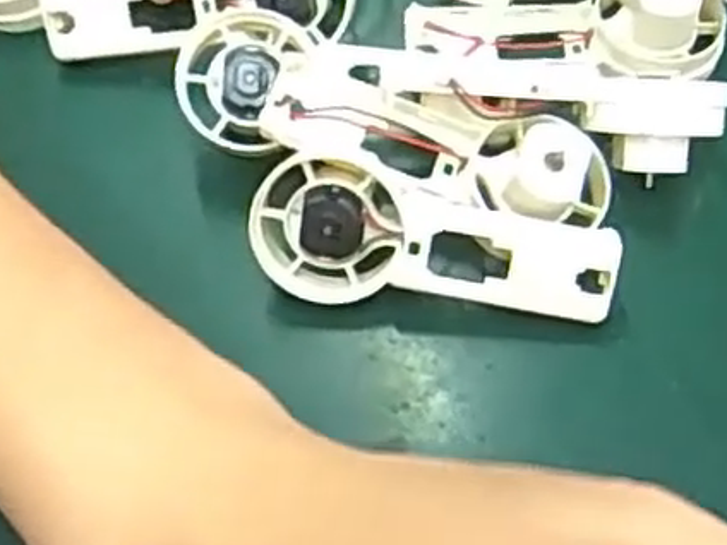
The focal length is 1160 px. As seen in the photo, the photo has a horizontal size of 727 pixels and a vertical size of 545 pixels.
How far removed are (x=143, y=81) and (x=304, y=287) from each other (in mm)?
96

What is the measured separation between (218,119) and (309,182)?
4.2 centimetres

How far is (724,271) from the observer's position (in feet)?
1.02

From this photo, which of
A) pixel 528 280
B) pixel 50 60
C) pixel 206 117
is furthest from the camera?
pixel 50 60

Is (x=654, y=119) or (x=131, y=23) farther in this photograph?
(x=131, y=23)

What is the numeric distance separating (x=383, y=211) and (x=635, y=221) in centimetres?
7.1

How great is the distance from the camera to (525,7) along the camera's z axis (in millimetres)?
343

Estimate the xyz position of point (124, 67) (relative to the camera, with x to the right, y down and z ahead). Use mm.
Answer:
(-73, -63, 358)

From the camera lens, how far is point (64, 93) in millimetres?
364

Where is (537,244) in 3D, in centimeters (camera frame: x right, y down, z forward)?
(4.4, -0.7, 28.7)

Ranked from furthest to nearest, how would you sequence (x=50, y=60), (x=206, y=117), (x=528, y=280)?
(x=50, y=60), (x=206, y=117), (x=528, y=280)

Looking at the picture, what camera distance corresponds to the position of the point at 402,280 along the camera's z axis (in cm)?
29.7

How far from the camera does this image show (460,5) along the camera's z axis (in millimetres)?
344

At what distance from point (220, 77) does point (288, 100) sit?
24 millimetres

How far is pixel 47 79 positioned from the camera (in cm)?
36.5

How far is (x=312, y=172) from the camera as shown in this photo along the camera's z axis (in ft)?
0.97

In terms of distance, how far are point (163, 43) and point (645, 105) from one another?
145mm

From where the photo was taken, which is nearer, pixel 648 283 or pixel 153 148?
pixel 648 283

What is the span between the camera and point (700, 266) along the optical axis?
311 mm

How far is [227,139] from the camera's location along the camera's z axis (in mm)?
322

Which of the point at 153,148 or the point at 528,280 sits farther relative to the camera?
the point at 153,148

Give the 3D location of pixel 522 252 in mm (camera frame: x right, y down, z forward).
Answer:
(40, -5, 288)

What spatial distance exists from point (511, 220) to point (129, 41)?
135 millimetres
